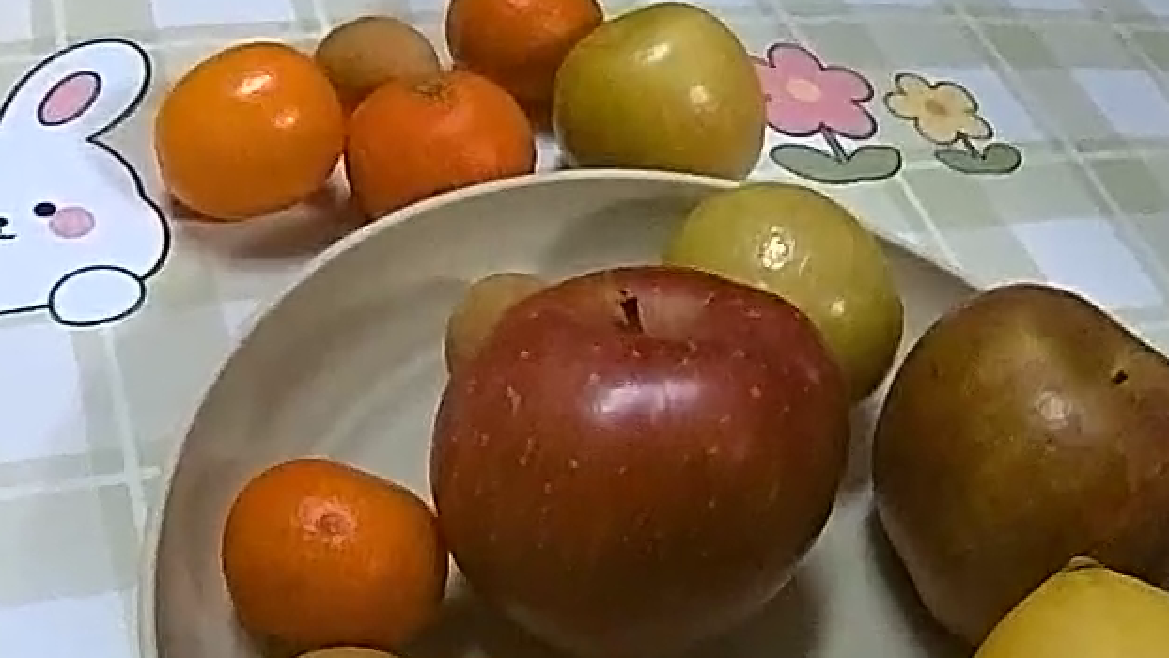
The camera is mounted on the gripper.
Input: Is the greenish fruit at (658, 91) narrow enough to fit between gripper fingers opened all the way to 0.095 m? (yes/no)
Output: Yes
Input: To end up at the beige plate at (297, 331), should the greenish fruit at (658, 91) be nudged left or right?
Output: Left
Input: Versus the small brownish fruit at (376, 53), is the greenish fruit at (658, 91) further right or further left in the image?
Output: Right
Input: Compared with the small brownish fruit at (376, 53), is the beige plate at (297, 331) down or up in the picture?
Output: Down
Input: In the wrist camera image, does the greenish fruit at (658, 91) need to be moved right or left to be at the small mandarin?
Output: Left
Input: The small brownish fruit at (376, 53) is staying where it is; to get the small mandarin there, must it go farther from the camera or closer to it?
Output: Farther
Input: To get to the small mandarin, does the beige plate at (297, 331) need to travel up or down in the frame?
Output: Down
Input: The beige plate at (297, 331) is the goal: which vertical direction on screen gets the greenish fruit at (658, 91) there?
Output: Down
